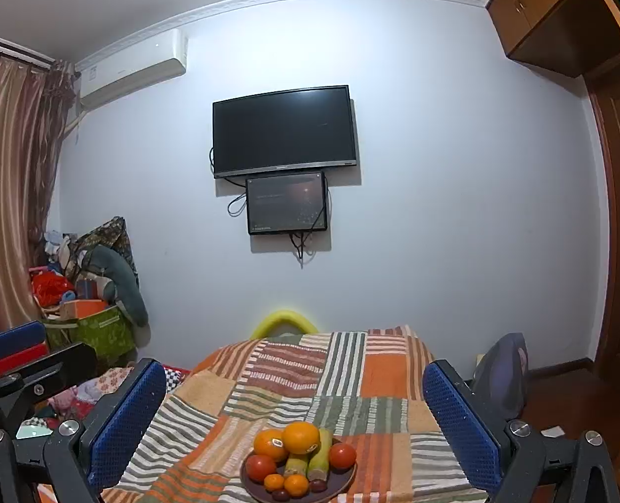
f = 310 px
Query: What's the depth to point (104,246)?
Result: ~153.5 centimeters
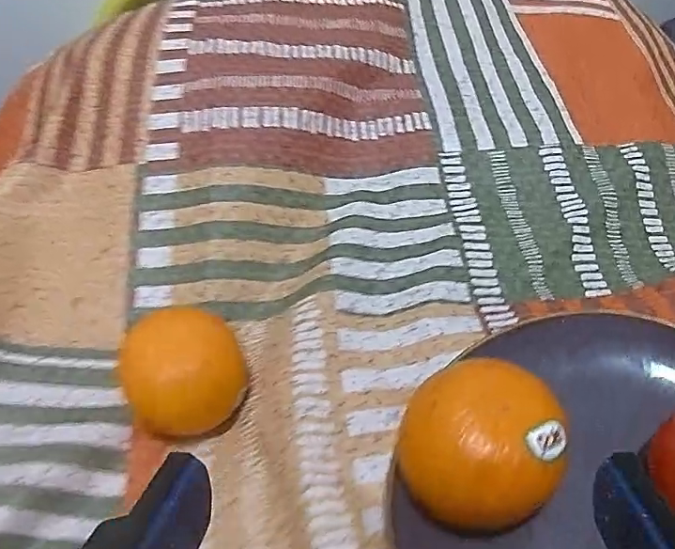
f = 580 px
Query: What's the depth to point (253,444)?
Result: ~26.2 centimeters
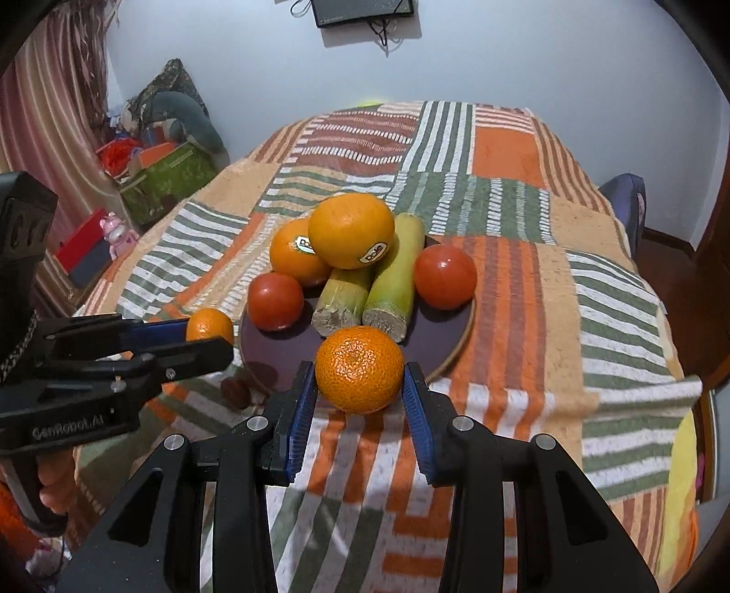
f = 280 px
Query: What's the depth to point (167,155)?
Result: ~107.7 centimeters
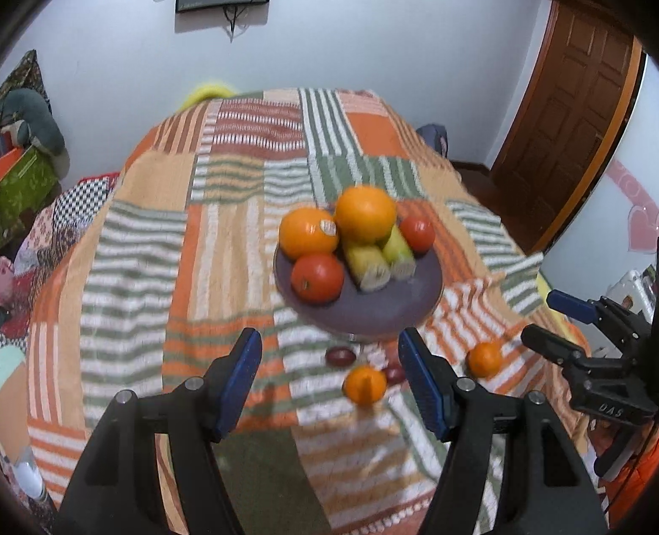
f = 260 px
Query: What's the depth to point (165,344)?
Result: ~19.8 centimeters
